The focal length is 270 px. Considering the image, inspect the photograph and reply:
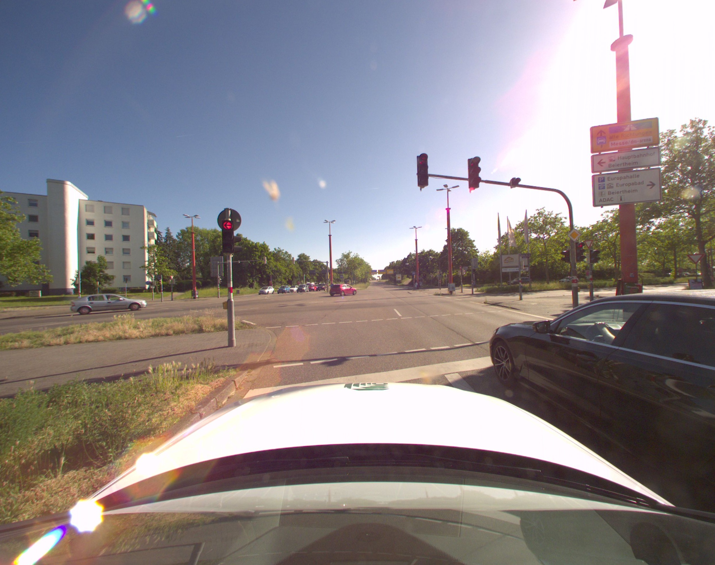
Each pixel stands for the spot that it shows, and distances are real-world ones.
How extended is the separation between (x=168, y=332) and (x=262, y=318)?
388 cm

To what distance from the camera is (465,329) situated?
867 cm

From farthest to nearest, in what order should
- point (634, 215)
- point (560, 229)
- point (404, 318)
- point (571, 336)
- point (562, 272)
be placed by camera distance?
point (562, 272), point (560, 229), point (634, 215), point (404, 318), point (571, 336)

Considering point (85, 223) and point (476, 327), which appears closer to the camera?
point (476, 327)

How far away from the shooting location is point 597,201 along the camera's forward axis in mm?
9696

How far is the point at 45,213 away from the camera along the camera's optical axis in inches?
1957

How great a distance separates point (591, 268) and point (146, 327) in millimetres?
97272

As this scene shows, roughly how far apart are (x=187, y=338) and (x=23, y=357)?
10.8ft

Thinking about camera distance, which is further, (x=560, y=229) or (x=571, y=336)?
(x=560, y=229)

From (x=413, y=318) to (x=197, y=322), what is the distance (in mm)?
8370

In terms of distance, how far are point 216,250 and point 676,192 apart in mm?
87387

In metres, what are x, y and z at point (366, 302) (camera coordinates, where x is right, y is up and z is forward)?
(0.28, -1.63, 20.75)

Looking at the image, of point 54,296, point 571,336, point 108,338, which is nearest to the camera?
point 571,336

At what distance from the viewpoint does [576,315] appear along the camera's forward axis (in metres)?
2.93

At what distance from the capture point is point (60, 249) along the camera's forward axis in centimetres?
4767

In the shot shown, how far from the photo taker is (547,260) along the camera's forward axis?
37.1 meters

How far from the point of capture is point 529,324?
3096 mm

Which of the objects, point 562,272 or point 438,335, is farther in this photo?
point 562,272

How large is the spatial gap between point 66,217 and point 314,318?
64.1 m

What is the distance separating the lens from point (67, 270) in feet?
158

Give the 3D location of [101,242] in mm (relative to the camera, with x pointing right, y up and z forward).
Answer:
(-52224, 7665, 53582)

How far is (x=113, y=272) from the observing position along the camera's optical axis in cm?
5436

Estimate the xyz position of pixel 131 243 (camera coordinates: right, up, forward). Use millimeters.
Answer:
(-48250, 7774, 55969)
